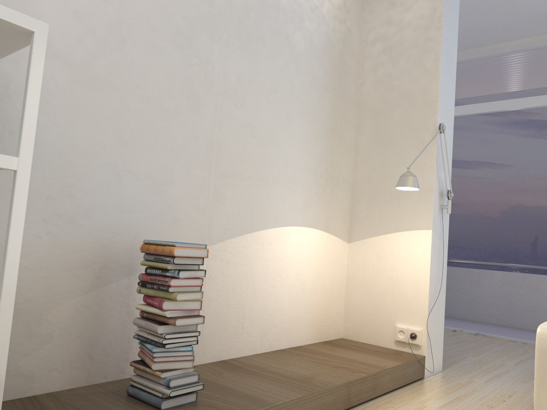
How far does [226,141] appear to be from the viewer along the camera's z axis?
288cm

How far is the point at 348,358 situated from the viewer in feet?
10.4

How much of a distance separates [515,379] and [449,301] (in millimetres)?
3442

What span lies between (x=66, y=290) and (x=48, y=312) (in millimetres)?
115

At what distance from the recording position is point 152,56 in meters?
2.46

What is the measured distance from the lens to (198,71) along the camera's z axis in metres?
2.71

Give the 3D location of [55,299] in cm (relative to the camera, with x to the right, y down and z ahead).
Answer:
(-96, 41, 208)

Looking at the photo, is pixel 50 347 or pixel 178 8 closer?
pixel 50 347

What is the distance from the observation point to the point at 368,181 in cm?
393

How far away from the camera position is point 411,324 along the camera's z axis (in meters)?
3.56

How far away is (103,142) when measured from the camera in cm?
226

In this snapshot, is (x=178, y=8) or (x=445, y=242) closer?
(x=178, y=8)

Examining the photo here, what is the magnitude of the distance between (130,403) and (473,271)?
5976 mm

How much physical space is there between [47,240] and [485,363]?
372 centimetres

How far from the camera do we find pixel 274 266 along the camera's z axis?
10.6ft

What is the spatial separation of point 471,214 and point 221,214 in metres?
8.39

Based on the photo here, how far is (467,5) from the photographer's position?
5.03 meters

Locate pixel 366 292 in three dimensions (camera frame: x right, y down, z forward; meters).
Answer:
(0.75, 0.71, 3.83)

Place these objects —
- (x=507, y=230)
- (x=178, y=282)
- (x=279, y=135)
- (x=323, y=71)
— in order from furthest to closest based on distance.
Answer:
(x=507, y=230) > (x=323, y=71) > (x=279, y=135) > (x=178, y=282)

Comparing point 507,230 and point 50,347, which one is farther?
point 507,230

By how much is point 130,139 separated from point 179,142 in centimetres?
31

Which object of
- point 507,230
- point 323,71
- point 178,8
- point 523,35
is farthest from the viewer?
point 507,230

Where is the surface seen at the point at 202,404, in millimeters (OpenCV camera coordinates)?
(-310, 871, 2062)
